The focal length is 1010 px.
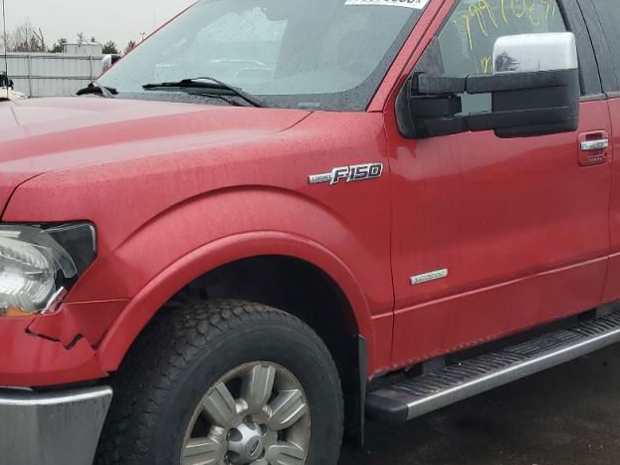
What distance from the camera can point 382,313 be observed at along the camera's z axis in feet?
11.5

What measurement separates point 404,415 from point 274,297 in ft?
1.99

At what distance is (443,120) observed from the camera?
11.4 feet

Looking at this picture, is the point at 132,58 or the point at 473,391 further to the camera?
the point at 132,58

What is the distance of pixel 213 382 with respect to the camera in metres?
2.96

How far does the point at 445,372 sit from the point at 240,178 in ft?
4.27

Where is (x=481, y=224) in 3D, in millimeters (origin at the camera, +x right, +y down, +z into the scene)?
(641, -29, 3806)

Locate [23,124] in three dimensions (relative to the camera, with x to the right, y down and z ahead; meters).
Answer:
(-0.93, -0.35, 3.27)

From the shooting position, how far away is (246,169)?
3.08 metres

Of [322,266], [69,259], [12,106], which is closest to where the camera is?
[69,259]

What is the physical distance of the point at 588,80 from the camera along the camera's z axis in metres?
4.37

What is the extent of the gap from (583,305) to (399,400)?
50.1 inches

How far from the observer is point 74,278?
271 cm

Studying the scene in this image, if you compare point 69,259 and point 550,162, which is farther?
point 550,162

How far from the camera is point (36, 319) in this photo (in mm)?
2676

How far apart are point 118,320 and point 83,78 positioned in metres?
39.8

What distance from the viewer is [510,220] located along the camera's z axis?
392 centimetres

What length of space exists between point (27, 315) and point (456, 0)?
2070 millimetres

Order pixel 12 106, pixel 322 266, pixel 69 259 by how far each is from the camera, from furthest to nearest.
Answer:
pixel 12 106 > pixel 322 266 > pixel 69 259

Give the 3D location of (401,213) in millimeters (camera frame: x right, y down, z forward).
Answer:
(317, -65, 3515)

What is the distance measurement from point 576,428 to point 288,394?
1.90 metres

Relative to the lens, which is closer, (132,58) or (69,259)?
(69,259)

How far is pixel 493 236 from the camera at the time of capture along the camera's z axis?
3865mm
